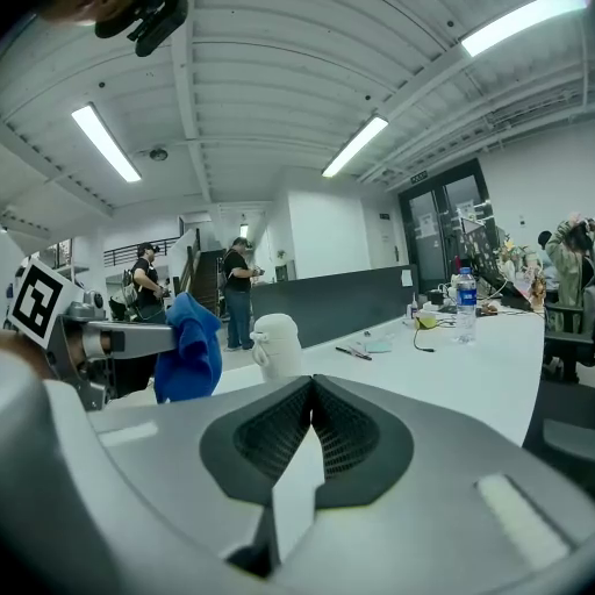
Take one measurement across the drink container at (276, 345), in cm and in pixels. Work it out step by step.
Actual size ≈ 7.1 cm
Edge pixels: (251, 352), (299, 342)
Size in pixels = √((299 - 251)² + (352 - 342)²) = 49 px
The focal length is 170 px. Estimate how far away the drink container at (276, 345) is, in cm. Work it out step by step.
Distance = focal length × actual size / size in pixels = 170 × 7.1 / 49 = 24.6 cm
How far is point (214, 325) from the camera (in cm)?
22.6
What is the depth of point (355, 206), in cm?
304.2
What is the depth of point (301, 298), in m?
0.58
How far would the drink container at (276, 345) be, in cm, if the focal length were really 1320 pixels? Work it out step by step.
Distance = focal length × actual size / size in pixels = 1320 × 7.1 / 49 = 191.3 cm
